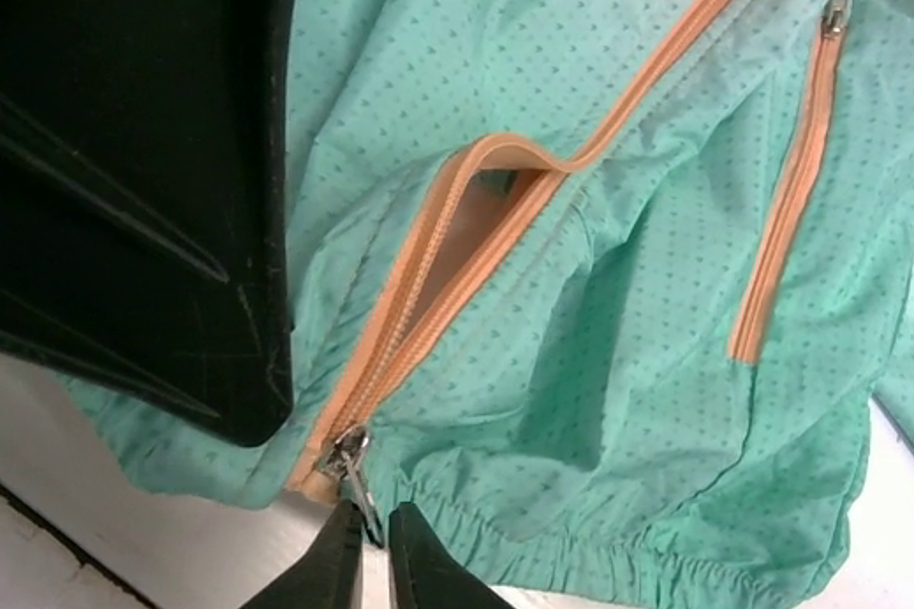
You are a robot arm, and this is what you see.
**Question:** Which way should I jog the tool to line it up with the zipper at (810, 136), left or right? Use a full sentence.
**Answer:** In the photo, the zipper at (810, 136) is found to the right of the gripper.

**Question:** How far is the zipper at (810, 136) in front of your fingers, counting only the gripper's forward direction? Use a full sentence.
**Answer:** The gripper's remaining advance to be level with the zipper at (810, 136) is 17.3 centimetres.

